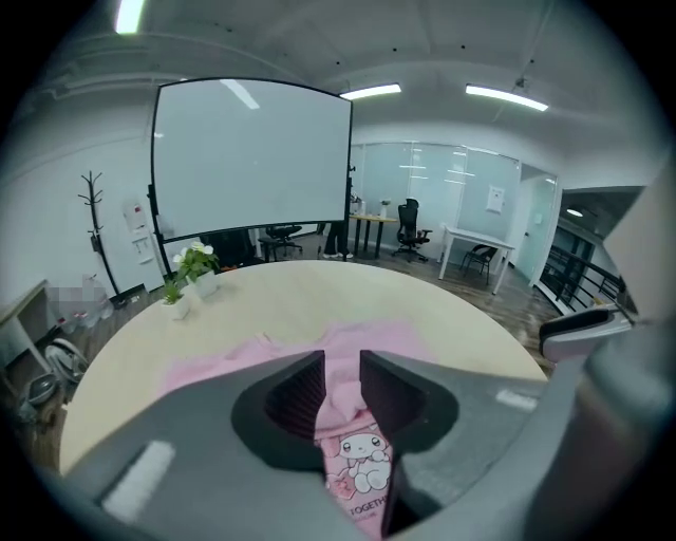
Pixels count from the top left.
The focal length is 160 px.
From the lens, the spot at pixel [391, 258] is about 3006mm away.
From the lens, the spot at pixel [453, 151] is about 2230mm away.
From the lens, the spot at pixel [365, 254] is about 3133mm away.
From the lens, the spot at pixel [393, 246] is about 3580mm away.
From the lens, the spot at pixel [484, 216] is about 2345mm away.
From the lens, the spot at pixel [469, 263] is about 2366mm away.
